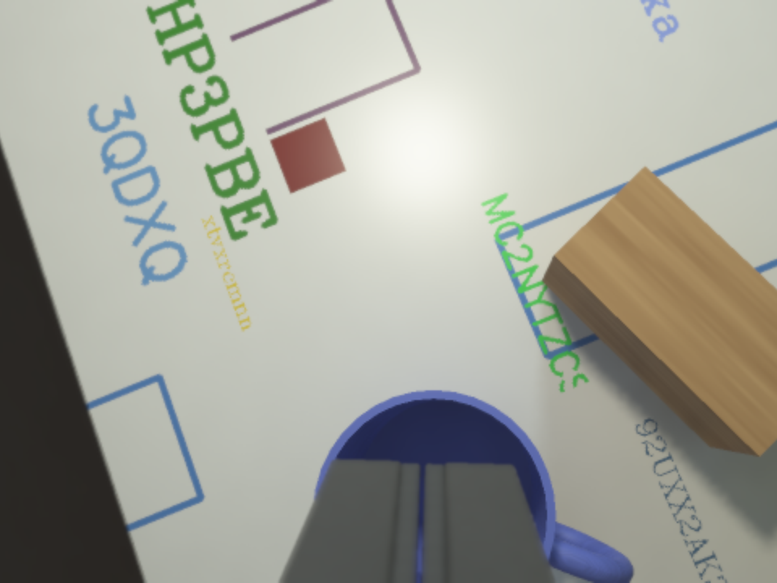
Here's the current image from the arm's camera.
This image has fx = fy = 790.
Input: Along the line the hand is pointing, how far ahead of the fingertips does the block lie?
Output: 20.2 cm
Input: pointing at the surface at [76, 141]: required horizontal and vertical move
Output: left: 17.7 cm, then up: 0.4 cm
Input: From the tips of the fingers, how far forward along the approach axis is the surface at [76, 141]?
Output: 31.8 cm
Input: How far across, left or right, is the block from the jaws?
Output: right: 9.9 cm
